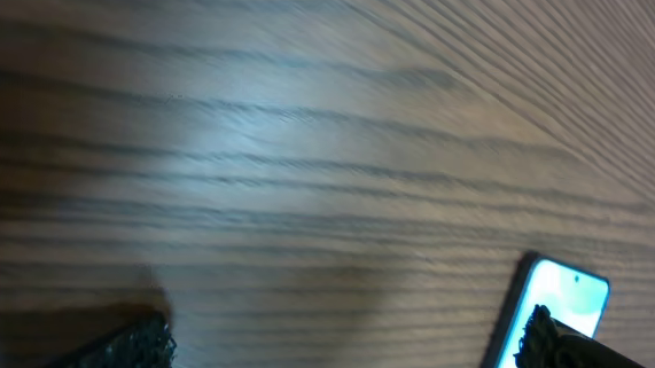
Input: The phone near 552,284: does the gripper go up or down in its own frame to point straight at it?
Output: down
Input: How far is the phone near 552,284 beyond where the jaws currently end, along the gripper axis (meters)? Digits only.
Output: 0.067
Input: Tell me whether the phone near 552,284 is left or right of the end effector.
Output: right
